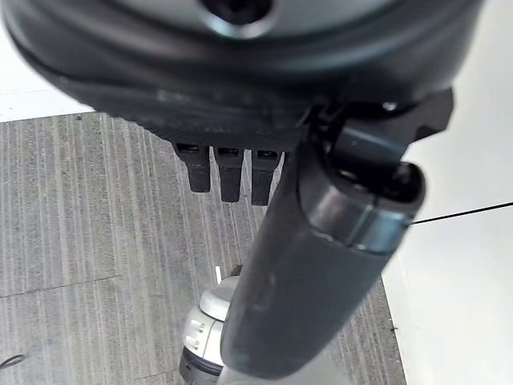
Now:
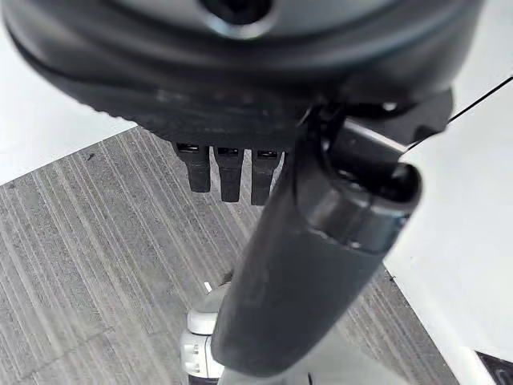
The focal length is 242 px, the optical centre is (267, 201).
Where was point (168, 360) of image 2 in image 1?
[159, 324]
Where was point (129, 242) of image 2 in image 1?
[162, 204]
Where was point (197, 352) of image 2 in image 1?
[201, 331]
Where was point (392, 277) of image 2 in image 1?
[394, 328]
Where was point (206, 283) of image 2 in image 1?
[217, 267]
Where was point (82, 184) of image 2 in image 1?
[140, 137]
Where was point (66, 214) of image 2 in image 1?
[117, 159]
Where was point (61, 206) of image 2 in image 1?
[115, 151]
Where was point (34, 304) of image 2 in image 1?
[61, 230]
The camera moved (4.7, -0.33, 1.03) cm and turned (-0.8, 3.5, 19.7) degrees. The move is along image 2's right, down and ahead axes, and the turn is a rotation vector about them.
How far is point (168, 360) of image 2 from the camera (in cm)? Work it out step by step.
Match in image 1: (159, 324)
Lens distortion: small
With the camera's turn undone = (159, 324) rotated by (0.8, -3.5, -19.7) degrees = (191, 355)
Parallax in x = 191 - 168 = 23 px
Pixels from centre = 191 - 267 = -76 px
Depth = (focal length * move right - pixels from centre * move ahead) / parallax = (242 * 4.7 - (-76) * 1.03) / 23 = (1137.4 - (-78.28)) / 23 = 1215.68 / 23 = 52.9 cm
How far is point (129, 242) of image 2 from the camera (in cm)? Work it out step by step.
Match in image 1: (162, 204)
Lens distortion: small
With the camera's turn undone = (162, 204) rotated by (0.8, -3.5, -19.7) degrees = (151, 239)
Parallax in x = 151 - 129 = 22 px
Pixels from centre = 151 - 267 = -116 px
Depth = (focal length * move right - pixels from centre * move ahead) / parallax = (242 * 4.7 - (-116) * 1.03) / 22 = (1137.4 - (-119.48)) / 22 = 1256.88 / 22 = 57.1 cm
